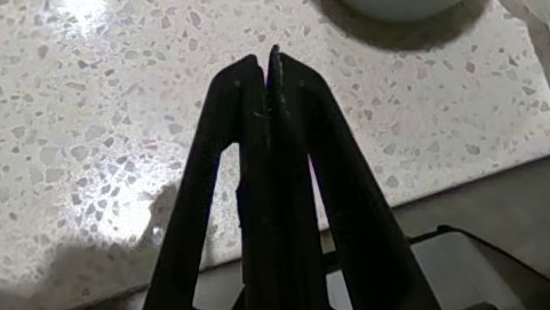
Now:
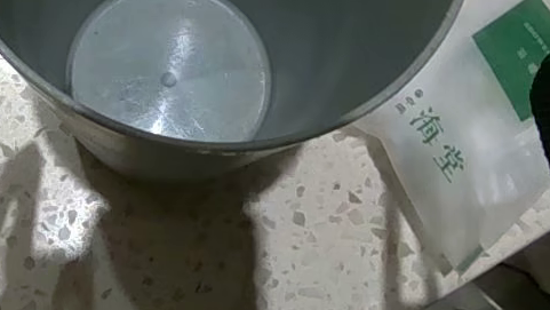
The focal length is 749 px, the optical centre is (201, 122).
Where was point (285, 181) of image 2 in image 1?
[463, 38]
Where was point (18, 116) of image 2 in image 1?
out of view
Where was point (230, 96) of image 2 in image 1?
out of view
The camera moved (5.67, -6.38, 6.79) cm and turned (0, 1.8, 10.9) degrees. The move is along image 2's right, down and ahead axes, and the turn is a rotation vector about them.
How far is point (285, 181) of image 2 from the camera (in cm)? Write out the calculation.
In image 1: (463, 38)
Lens distortion: small
With the camera's turn undone = (463, 38) rotated by (0, -1.8, -10.9) degrees = (417, -6)
Parallax in y = -6 - 181 = -187 px
Pixels from centre = -6 - 122 = -128 px
Depth = (focal length × move down - pixels from centre × move ahead) / parallax = (749 × (-6.38) - (-128) × 6.79) / (-187) = (-4778.62 - (-869.12)) / (-187) = -3909.5 / (-187) = 20.9 cm
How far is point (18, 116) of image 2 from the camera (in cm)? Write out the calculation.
In image 1: out of view, so can't triangulate
Depth by eye ≈ 20.4 cm
